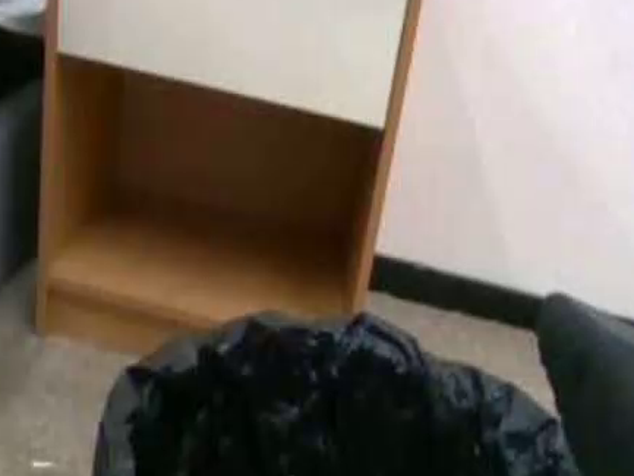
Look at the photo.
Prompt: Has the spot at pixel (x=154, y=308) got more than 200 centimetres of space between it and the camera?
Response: No.

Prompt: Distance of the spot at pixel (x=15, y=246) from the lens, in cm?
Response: 94.0 centimetres.

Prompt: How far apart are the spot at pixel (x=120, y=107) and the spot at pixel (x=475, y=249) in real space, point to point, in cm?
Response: 58.5 centimetres.

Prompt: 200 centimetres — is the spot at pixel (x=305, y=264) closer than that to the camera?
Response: Yes.

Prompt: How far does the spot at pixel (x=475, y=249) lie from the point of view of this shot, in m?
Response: 1.180 metres.

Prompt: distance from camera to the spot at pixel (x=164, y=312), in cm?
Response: 86.8 centimetres.

